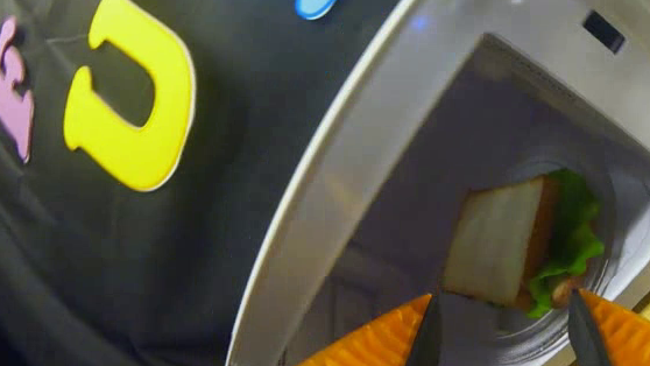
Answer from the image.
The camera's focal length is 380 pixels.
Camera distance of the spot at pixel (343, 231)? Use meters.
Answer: around 0.156 meters
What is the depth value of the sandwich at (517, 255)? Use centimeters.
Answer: around 23.1 centimeters
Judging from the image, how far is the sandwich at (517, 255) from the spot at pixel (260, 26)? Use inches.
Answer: around 18.3 inches
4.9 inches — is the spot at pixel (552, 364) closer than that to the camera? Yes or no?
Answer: no
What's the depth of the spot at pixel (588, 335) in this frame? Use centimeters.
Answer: around 8.9 centimeters
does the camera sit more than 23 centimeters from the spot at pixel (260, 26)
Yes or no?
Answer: yes
